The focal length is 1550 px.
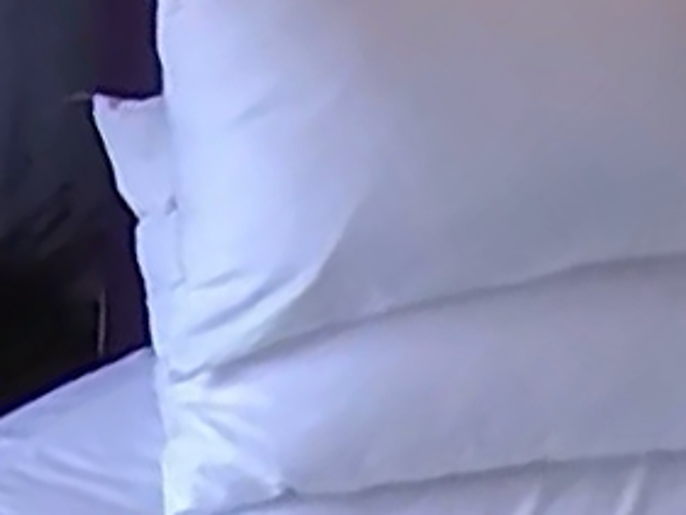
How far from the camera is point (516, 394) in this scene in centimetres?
126.6

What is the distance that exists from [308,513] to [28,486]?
22.3 cm

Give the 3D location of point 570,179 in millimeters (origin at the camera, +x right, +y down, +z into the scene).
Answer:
(175, -61, 1225)

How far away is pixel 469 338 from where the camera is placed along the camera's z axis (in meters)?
1.243

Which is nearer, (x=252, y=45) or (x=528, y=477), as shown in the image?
(x=252, y=45)

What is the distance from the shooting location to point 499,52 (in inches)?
46.80

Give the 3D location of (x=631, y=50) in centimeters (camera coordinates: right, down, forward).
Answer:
(21.9, -15.9, 120.8)

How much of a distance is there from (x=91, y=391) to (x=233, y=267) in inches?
9.14

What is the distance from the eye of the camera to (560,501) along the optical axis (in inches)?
52.14

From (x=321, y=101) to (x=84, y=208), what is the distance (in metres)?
0.646

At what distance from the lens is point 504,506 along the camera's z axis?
1.294m

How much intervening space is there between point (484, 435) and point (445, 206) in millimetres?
195

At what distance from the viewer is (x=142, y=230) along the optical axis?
4.402ft

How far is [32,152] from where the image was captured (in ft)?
5.528

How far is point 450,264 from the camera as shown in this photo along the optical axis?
4.010ft

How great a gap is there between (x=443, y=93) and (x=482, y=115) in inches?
1.41

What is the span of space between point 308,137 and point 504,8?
0.580 ft

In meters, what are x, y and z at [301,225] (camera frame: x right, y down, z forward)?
(-0.032, -0.024, 1.193)

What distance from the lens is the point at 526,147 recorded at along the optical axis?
1.212 m
